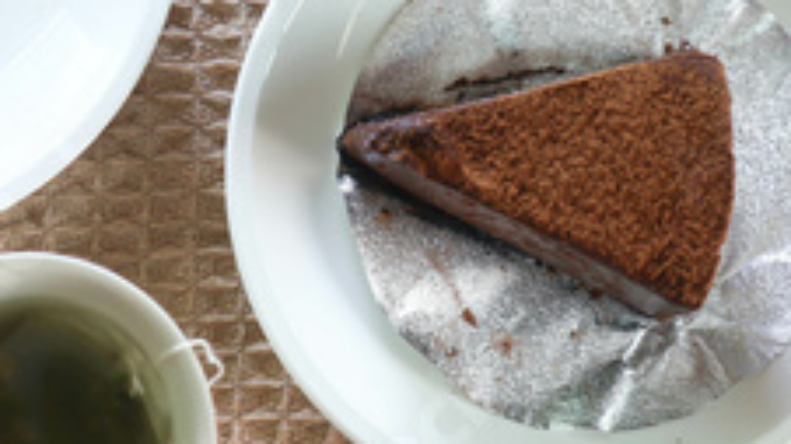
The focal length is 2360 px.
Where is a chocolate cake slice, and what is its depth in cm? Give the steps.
Location: (582, 173)
Endpoints: (341, 141), (733, 194)
Size in pixels = sqrt((733 - 341)^2 + (194 - 141)^2) = 396 px
Actual size ≈ 9.1 cm
Depth = focal length * actual size / size in pixels = 2360 * 9.1 / 396 = 54.2 cm
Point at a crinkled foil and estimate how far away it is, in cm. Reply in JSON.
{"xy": [526, 298], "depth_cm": 55.6}
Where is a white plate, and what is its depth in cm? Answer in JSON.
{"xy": [327, 256], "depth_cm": 55.6}
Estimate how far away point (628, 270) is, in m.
0.538
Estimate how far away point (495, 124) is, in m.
0.542
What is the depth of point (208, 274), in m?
0.564
